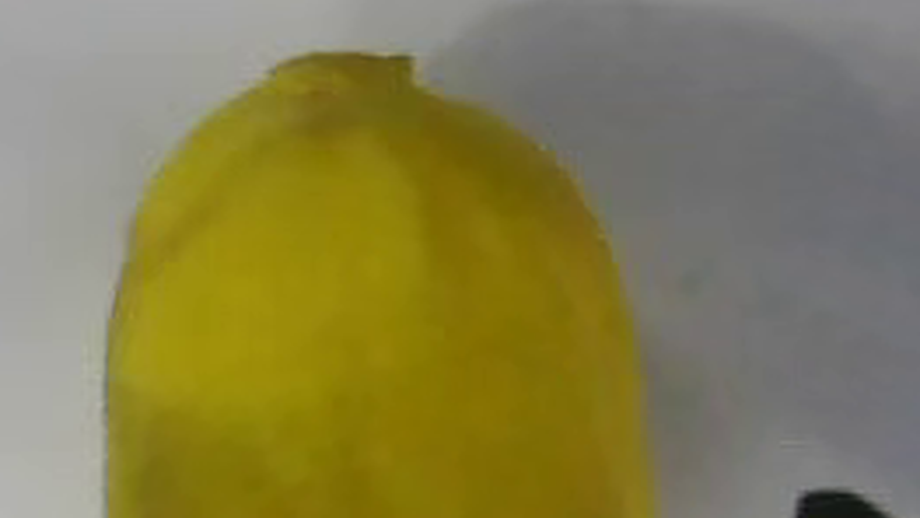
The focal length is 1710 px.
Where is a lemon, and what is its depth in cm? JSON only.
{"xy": [383, 456], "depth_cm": 12.8}
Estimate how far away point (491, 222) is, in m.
0.135
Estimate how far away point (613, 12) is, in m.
0.185
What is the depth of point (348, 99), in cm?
14.2
